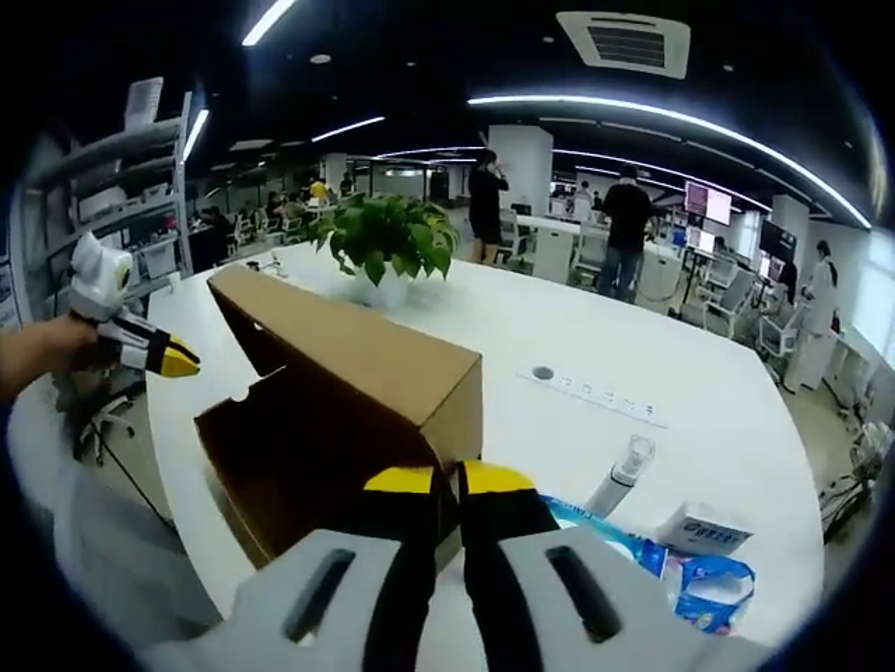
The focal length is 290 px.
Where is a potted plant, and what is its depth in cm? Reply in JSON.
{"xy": [386, 237], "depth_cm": 63.5}
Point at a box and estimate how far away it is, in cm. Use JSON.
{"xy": [378, 377], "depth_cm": 10.5}
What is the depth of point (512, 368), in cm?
53.1
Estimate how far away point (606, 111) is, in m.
3.06
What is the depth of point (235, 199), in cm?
458.9
